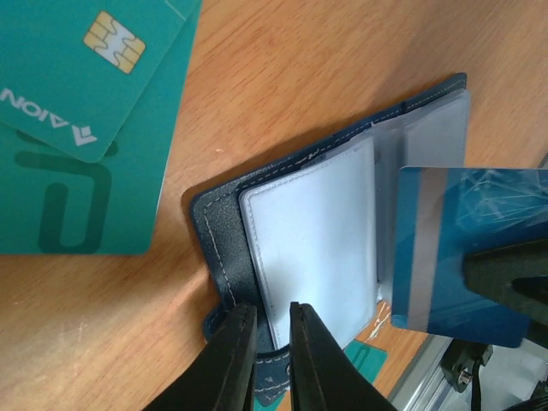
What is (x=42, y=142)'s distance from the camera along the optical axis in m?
0.073

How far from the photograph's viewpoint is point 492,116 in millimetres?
212

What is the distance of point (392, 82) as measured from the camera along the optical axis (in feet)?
0.463

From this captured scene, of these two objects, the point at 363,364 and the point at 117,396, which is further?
the point at 363,364

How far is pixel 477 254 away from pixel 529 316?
0.094 ft

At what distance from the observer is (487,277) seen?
12.4 cm

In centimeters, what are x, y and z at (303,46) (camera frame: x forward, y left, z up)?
(10.8, -1.0, 5.1)

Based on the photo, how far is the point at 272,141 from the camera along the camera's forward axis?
4.39 inches

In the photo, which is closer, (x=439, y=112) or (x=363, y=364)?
(x=439, y=112)

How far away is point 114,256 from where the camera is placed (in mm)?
90

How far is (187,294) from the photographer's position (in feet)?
0.354

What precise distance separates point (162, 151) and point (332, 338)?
0.206 ft

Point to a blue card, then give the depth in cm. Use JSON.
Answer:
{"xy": [462, 248], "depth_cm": 12.8}

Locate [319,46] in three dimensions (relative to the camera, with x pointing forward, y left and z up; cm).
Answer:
(11.2, -1.6, 5.3)

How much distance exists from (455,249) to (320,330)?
82 mm

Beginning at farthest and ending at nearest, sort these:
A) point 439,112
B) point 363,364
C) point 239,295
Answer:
1. point 363,364
2. point 439,112
3. point 239,295

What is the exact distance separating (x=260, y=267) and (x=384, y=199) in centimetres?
6.5

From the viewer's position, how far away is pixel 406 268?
5.50 inches
